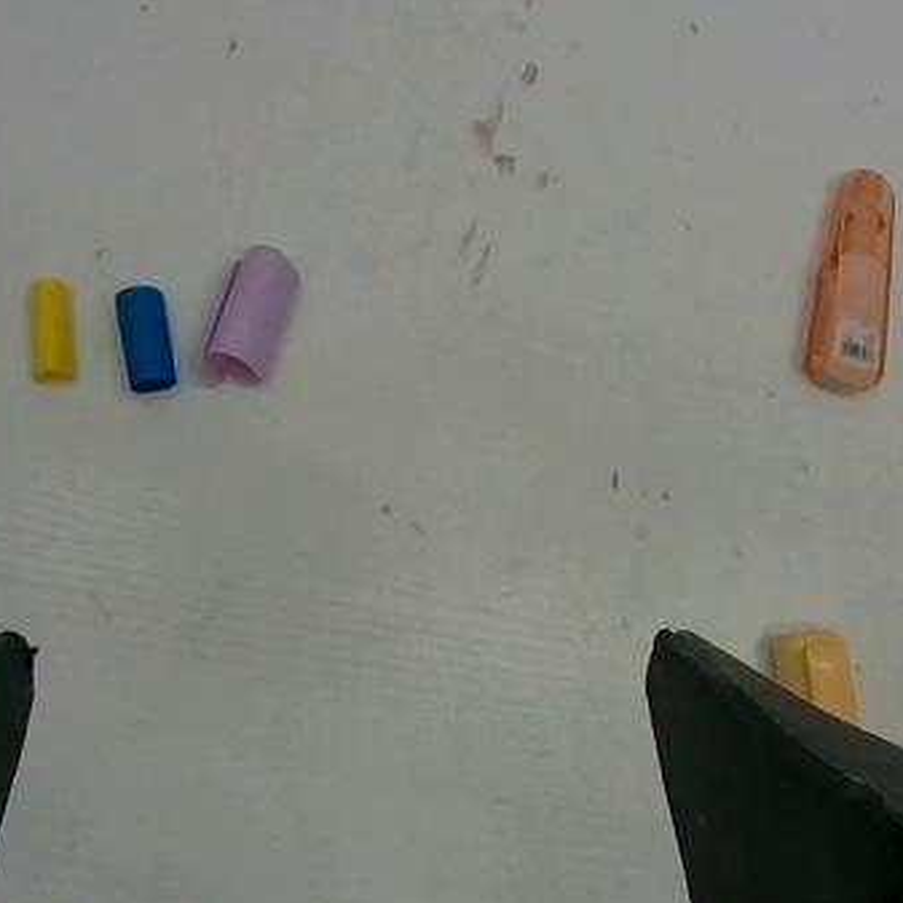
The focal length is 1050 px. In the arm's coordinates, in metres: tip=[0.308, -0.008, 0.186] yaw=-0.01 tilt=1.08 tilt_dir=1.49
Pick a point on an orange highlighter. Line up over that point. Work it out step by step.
Orange highlighter: at (856, 280)
Spot straight below the gripper: (296, 688)
Offset right in the picture ≈ 0.192 m
Offset up in the picture ≈ 0.142 m
Picture right, in the arm's axes = (cos(yaw), sin(yaw)) = (cos(-0.01), sin(-0.01)) = (1.000, -0.010)
Picture up, in the arm's axes = (-sin(yaw), cos(yaw)) = (0.010, 1.000)
Move = offset right * picture right + offset up * picture up = 0.192 * (1.000, -0.010) + 0.142 * (0.010, 1.000) = (0.193, 0.140) m
Target = tip + move = (0.308, -0.008) + (0.193, 0.140) = (0.501, 0.132) m
Distance to move = sqrt(0.193^2 + 0.140^2) = 0.238 m
Lined up to begin with (within 0.02 m)? 0.238 >= 0.02, so no
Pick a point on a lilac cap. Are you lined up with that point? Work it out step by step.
Lilac cap: at (261, 298)
Spot straight below the gripper: (296, 688)
Offset right in the picture ≈ -0.015 m
Offset up in the picture ≈ 0.118 m
Picture right, in the arm's axes = (cos(yaw), sin(yaw)) = (cos(-0.01), sin(-0.01)) = (1.000, -0.010)
Picture up, in the arm's axes = (-sin(yaw), cos(yaw)) = (0.010, 1.000)
Move = offset right * picture right + offset up * picture up = -0.015 * (1.000, -0.010) + 0.118 * (0.010, 1.000) = (-0.014, 0.118) m
Target = tip + move = (0.308, -0.008) + (-0.014, 0.118) = (0.294, 0.110) m
Distance to move = sqrt((-0.014)^2 + 0.118^2) = 0.119 m
Lined up (within 0.02 m)? 0.119 >= 0.02, so no
